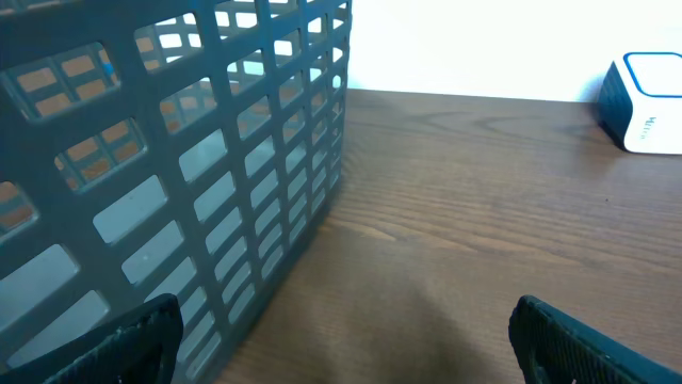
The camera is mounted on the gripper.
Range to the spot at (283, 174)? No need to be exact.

I'd estimate 22 centimeters.

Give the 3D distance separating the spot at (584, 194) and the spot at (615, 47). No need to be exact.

About 27 centimeters.

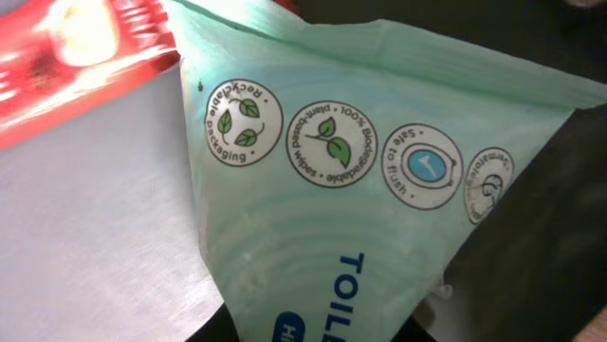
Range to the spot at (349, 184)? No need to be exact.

I'd estimate 7 centimeters.

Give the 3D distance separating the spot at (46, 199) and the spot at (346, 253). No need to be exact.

About 13 centimeters.

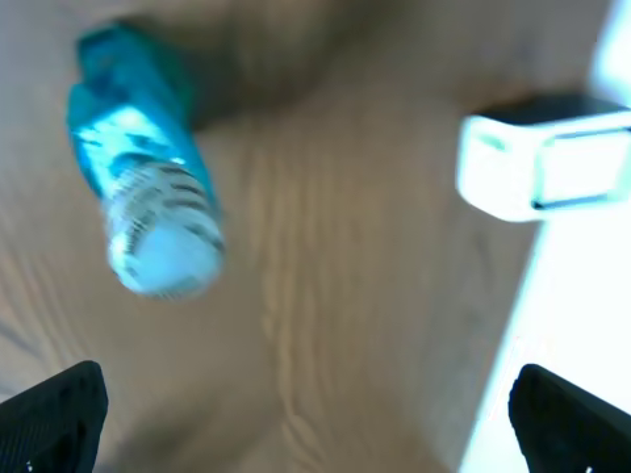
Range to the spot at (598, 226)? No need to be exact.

I'd estimate 45 centimeters.

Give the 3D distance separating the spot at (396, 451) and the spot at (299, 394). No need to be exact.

About 32 centimeters.

